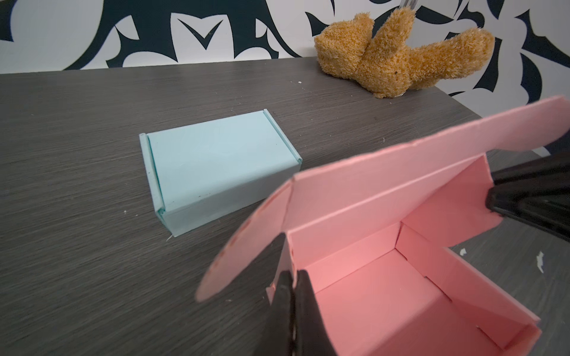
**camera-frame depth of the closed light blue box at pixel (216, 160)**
Approx. 21.7 centimeters.

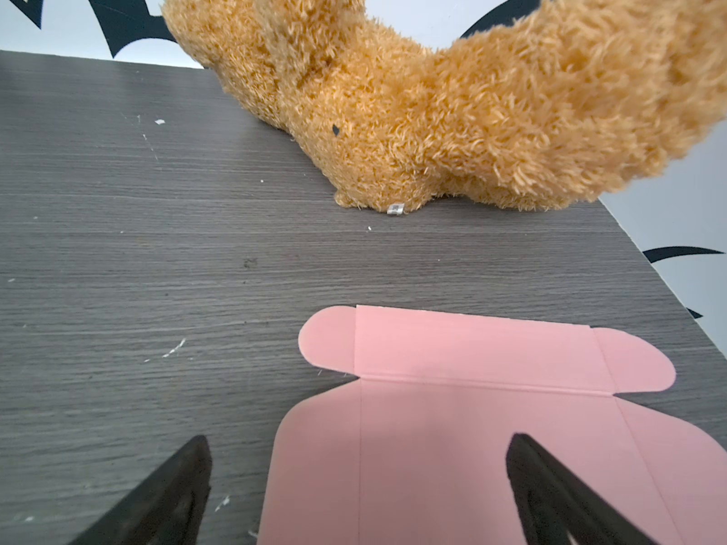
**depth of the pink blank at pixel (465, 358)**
Approx. 16.6 centimeters.

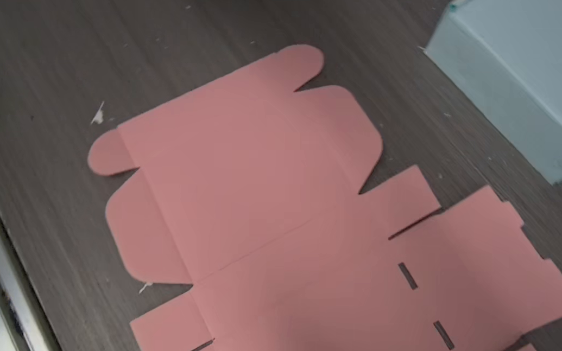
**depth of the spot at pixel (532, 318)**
Approx. 26.1 centimeters.

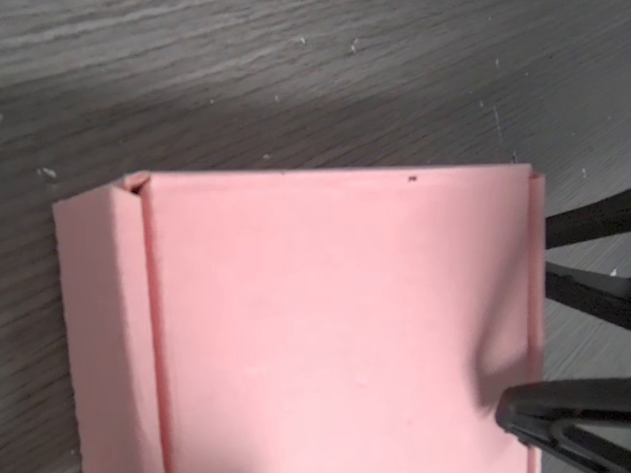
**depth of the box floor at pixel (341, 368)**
Approx. 11.8 centimeters.

